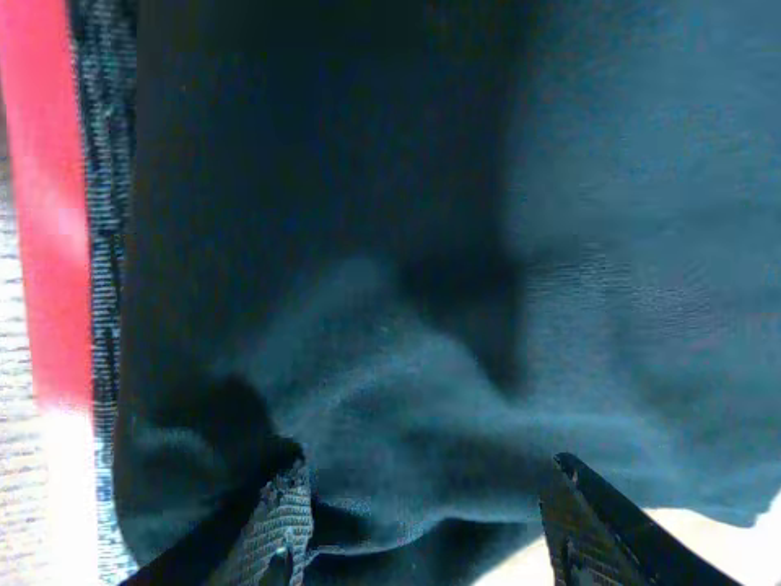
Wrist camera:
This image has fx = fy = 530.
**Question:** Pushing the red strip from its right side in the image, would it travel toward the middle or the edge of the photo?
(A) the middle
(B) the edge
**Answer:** B

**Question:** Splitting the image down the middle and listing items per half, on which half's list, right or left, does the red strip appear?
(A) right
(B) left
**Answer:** B

